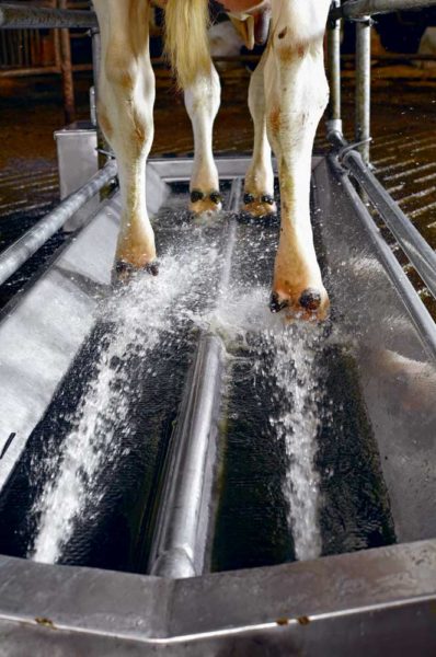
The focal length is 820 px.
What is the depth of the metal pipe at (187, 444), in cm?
96.0
